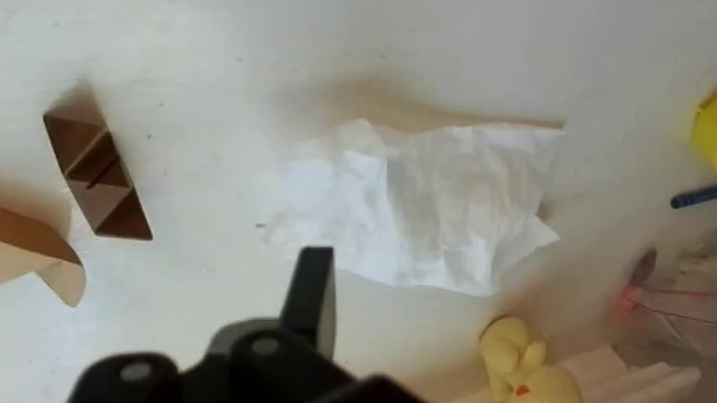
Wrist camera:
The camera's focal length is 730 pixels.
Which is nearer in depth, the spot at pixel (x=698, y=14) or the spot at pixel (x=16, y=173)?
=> The spot at pixel (x=16, y=173)
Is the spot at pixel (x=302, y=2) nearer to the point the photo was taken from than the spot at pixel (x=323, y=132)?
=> Yes
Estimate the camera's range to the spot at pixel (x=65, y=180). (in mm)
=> 286 mm
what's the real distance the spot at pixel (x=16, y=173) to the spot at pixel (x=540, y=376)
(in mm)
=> 352 mm
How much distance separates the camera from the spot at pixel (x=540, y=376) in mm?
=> 495 mm
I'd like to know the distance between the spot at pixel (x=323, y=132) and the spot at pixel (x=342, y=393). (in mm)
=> 259 mm
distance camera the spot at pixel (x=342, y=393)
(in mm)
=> 98 mm
